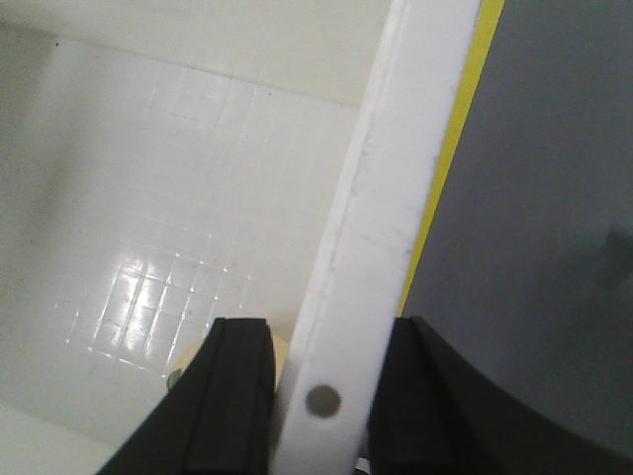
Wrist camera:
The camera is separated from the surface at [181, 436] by 7.2 centimetres.
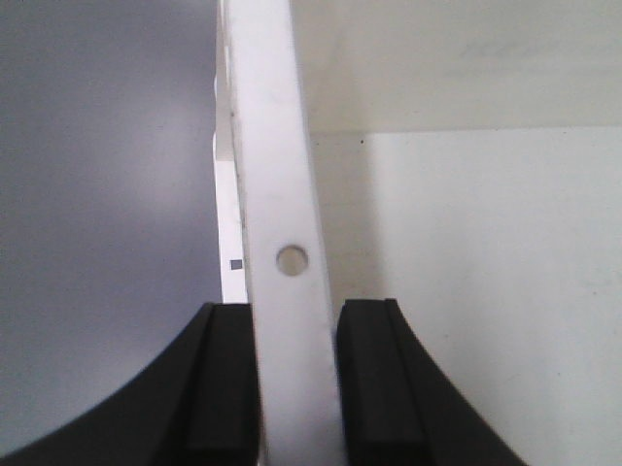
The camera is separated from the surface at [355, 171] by 36.8 centimetres.
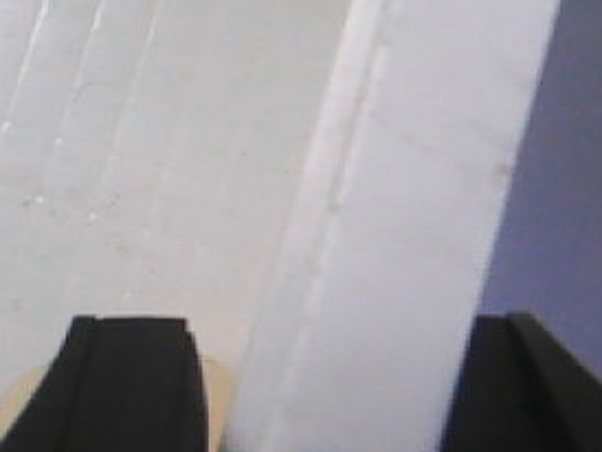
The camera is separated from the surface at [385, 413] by 8.7 centimetres.
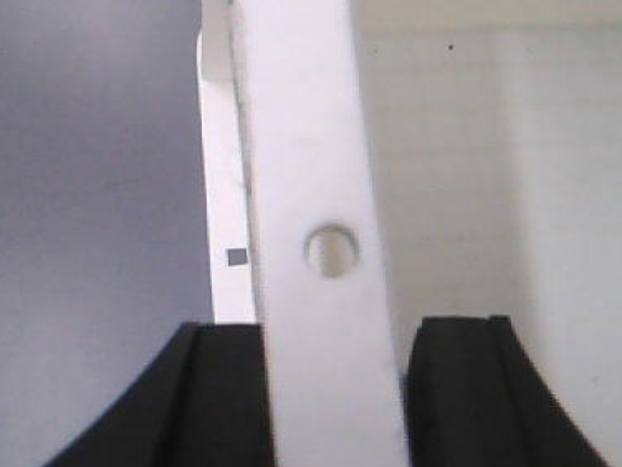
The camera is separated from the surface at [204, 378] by 9.9 centimetres.
